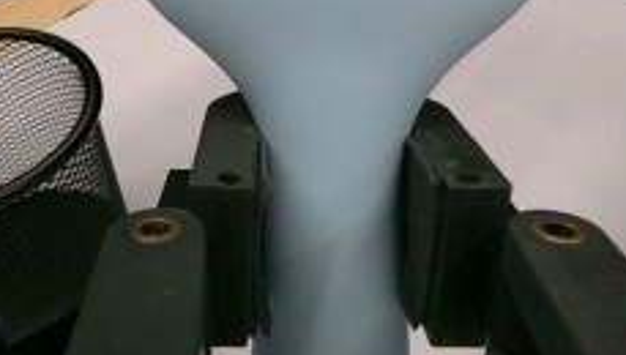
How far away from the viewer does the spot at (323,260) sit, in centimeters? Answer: About 9.7 centimeters
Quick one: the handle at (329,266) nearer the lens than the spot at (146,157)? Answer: Yes
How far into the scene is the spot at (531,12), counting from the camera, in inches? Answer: About 16.2 inches
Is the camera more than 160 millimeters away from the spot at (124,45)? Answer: Yes
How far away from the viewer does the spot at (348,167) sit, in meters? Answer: About 0.096 meters
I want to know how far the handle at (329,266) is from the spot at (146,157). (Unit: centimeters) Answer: About 23.2 centimeters
